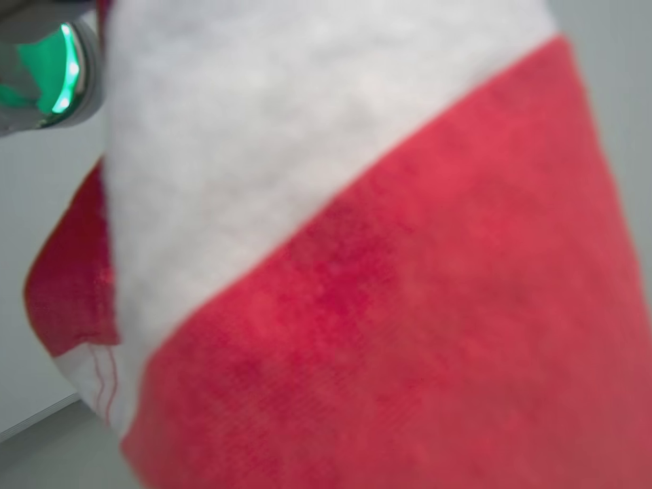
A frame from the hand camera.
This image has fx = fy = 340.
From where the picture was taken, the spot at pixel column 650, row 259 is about 41.1 centimeters away.
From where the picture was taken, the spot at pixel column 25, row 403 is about 48.0 centimeters away.
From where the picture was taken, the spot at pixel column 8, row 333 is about 42.3 centimeters away.
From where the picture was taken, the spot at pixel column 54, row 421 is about 55.3 centimeters away.
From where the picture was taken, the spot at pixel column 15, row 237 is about 39.0 centimeters away.
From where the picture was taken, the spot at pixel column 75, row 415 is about 56.9 centimeters away.
